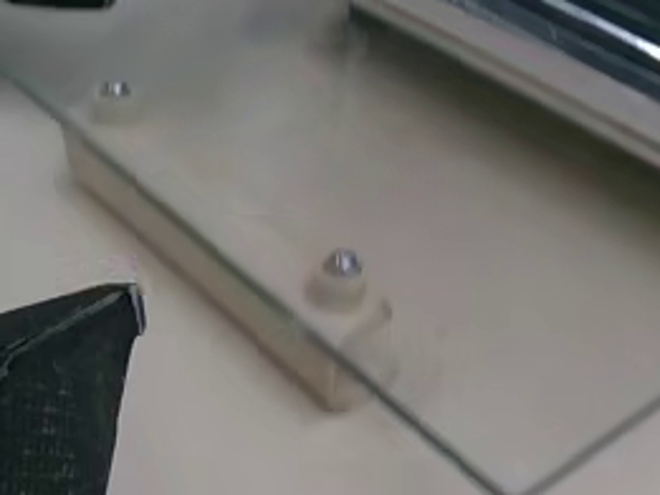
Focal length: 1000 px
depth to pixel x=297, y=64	40.0 cm
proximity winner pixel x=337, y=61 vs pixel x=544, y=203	pixel x=544, y=203
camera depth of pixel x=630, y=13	37.5 cm
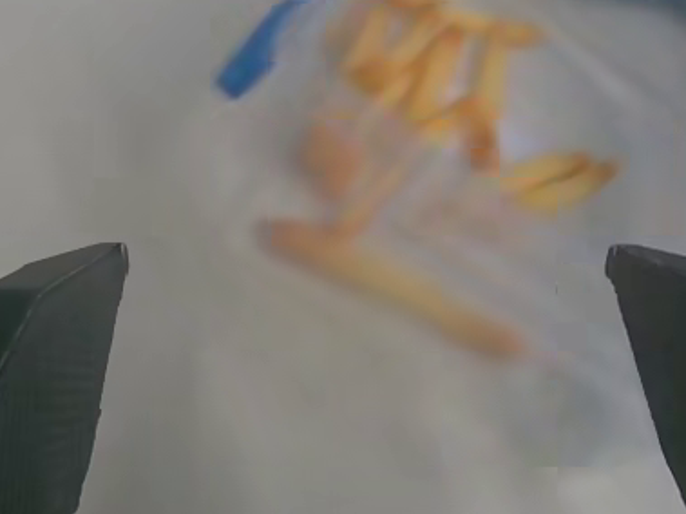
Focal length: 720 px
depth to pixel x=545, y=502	17.1 cm
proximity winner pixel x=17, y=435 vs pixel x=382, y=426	pixel x=17, y=435
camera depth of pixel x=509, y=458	17.5 cm
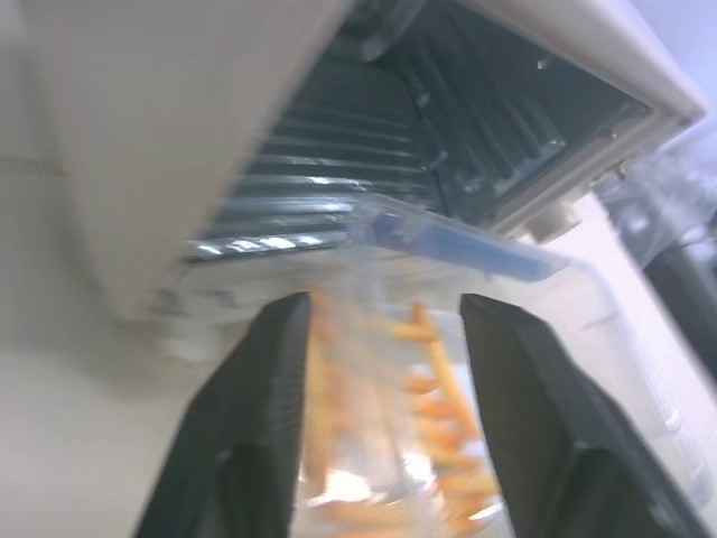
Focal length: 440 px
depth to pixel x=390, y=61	37.6 cm
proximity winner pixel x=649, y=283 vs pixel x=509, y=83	pixel x=509, y=83
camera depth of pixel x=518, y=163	31.3 cm
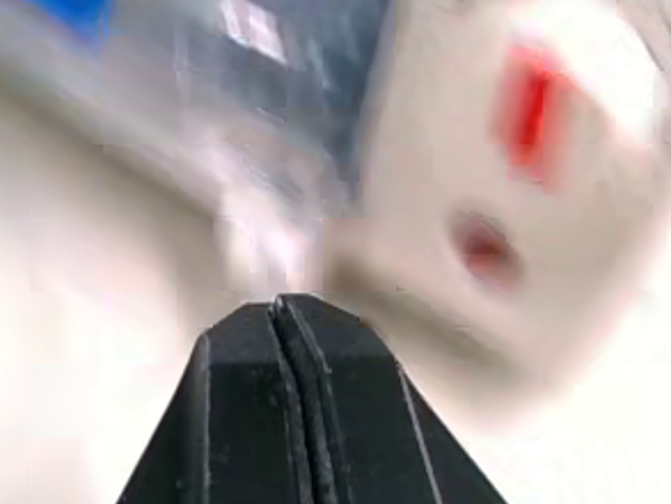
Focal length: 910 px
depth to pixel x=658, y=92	15.7 cm
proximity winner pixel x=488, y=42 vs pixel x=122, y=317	pixel x=488, y=42
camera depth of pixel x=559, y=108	16.7 cm
